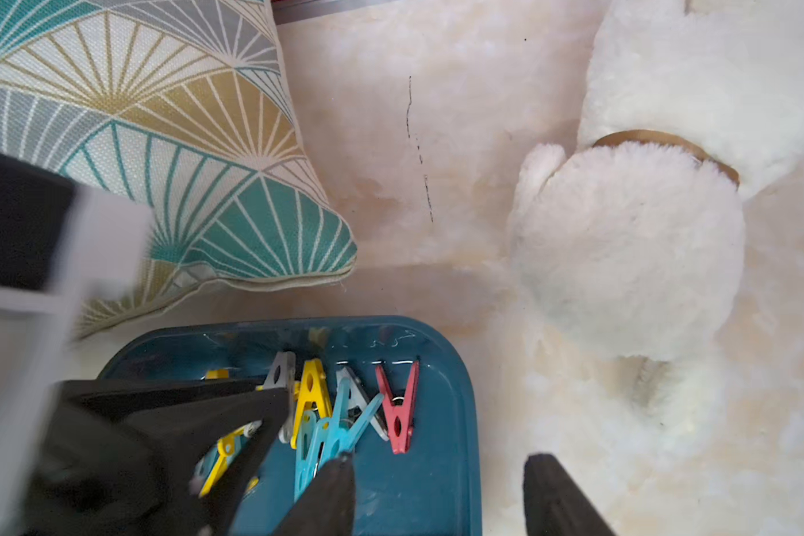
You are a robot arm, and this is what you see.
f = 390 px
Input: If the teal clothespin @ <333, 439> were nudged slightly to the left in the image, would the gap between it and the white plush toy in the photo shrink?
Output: no
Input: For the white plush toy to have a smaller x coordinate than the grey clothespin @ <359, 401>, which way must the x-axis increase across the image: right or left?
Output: left
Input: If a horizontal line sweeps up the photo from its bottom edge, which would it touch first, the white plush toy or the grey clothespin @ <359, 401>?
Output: the grey clothespin
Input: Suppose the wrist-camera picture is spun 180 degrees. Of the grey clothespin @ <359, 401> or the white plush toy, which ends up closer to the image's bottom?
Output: the white plush toy
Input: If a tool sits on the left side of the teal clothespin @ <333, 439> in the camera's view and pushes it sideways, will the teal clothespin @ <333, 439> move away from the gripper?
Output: no
